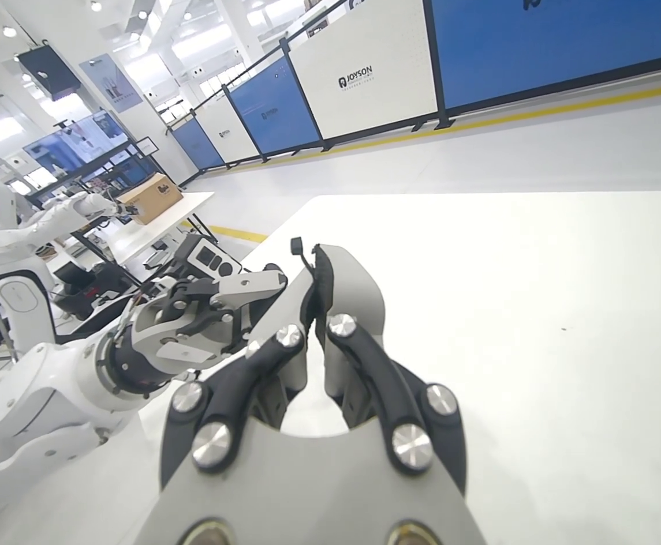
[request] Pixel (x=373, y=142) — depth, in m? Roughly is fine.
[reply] 2.6 metres
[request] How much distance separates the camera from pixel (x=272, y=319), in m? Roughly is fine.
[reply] 0.1 metres
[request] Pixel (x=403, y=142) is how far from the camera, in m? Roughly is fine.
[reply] 2.3 metres
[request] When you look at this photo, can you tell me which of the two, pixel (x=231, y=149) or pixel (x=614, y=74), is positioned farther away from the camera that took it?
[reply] pixel (x=231, y=149)
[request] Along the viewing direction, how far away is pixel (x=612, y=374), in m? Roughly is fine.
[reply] 0.2 metres
